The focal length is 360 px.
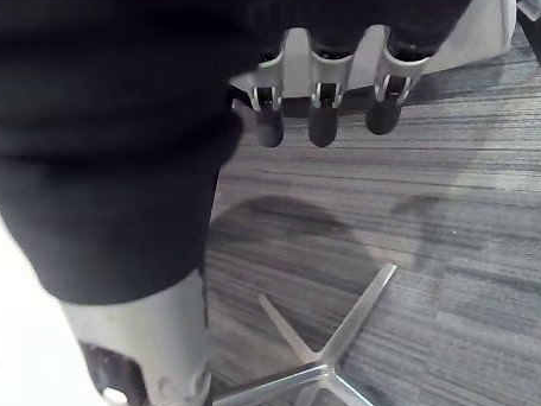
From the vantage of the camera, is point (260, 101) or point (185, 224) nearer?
point (185, 224)

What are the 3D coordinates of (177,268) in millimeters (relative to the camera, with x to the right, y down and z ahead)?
(-16, 11, 60)

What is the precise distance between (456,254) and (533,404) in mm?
223

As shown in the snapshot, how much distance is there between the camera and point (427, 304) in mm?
569

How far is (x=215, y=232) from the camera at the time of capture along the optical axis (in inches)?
36.24

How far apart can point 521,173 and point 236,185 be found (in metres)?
0.591

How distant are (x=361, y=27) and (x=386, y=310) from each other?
24.04 inches

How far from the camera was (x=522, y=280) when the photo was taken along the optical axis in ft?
1.643

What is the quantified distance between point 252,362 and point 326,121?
2.318 feet

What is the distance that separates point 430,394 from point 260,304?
37.0cm

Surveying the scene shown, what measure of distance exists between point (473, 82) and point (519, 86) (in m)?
0.066

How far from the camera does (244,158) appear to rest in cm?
90.9

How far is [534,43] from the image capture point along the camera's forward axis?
0.513 meters

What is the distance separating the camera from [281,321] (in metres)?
0.721

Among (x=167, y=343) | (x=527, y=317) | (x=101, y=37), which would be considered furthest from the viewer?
(x=527, y=317)

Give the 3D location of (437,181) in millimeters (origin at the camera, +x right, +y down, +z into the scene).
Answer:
(280, -37, 602)

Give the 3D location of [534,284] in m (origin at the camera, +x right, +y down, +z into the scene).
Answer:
(0.372, 0.114, 0.492)

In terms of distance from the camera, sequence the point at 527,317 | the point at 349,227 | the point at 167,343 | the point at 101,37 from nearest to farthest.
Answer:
the point at 101,37
the point at 167,343
the point at 527,317
the point at 349,227

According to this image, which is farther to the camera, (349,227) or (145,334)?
(349,227)

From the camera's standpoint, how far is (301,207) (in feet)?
2.497

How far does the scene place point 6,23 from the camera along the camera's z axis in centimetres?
4.0

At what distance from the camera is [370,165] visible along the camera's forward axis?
2.237 feet

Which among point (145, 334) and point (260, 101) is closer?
point (145, 334)
